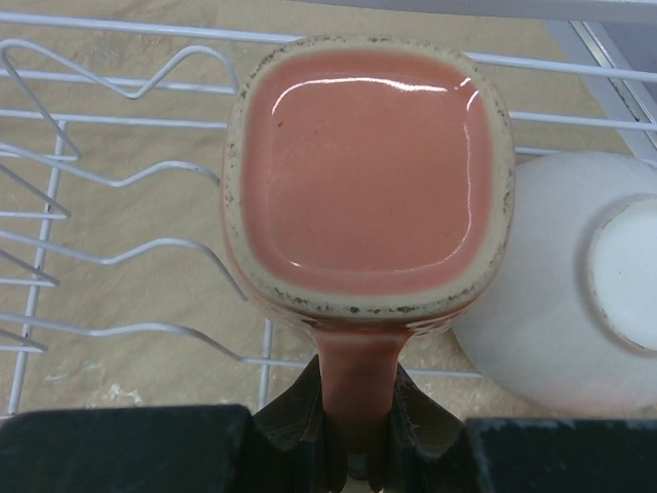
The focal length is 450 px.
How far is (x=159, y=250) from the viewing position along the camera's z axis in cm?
23.7

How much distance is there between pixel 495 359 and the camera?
0.169 meters

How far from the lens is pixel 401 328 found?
0.076m

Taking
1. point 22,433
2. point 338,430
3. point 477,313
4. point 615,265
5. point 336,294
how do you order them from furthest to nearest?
point 477,313
point 615,265
point 338,430
point 336,294
point 22,433

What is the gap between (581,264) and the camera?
0.475 ft

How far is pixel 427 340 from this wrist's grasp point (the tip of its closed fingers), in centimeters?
9.0

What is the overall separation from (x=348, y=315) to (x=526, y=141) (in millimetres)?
216

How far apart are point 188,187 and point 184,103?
0.158ft

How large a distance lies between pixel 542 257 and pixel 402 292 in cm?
10.3

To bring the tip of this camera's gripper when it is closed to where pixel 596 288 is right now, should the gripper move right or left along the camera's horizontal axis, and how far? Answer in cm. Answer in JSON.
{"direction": "right", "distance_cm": 8.0}

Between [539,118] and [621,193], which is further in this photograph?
[539,118]

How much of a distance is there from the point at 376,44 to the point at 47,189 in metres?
0.226

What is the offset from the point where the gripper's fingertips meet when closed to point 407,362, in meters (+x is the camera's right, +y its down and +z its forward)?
(0.030, 0.021, 0.079)

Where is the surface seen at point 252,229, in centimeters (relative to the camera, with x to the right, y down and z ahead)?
(-1.3, -0.3, 7.5)

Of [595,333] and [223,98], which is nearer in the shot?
[595,333]

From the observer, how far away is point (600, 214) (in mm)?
149

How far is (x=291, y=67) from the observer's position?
8.0 centimetres

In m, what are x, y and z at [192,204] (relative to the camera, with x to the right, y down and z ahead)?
(-0.071, -0.022, 0.240)

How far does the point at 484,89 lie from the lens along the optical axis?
0.074 metres

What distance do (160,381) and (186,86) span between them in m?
0.143

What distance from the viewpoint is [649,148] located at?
9.67 inches

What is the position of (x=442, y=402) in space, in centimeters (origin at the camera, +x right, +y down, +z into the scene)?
(5.8, 7.9, 22.0)

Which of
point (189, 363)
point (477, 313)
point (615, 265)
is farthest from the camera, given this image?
point (189, 363)

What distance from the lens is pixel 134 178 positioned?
0.218 m

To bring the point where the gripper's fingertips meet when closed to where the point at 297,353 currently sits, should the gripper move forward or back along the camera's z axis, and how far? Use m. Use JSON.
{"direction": "forward", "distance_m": 0.081}
